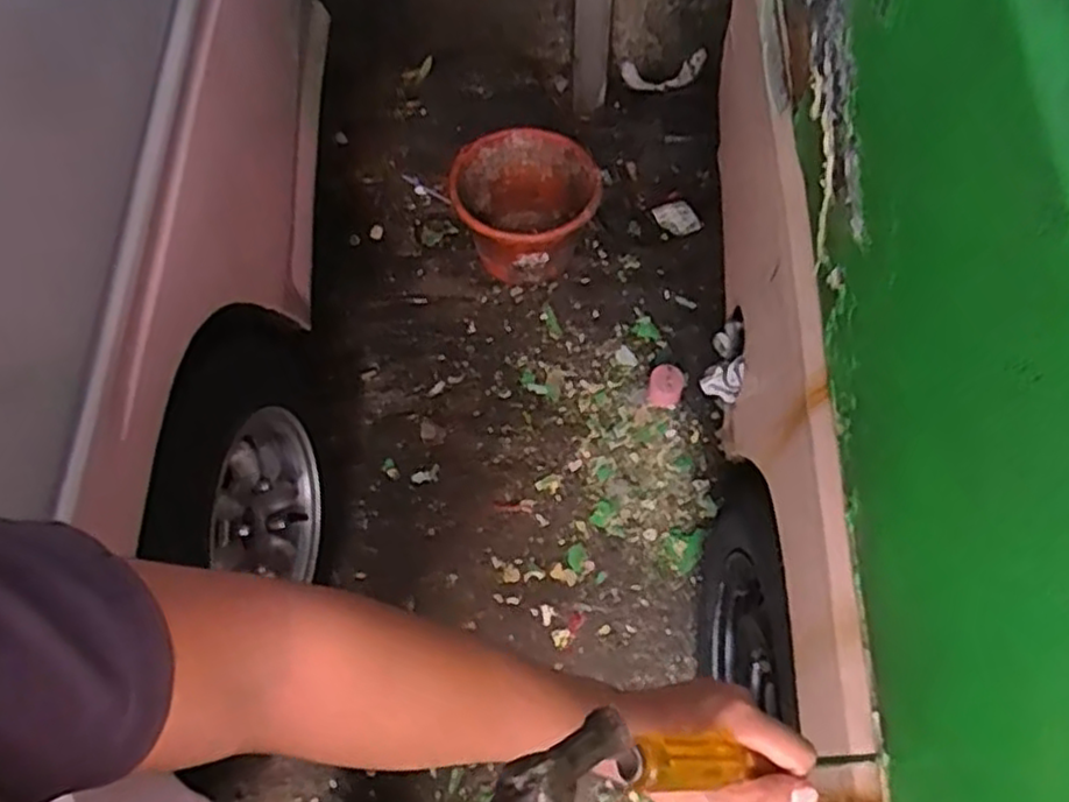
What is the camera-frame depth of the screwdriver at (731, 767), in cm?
46.4
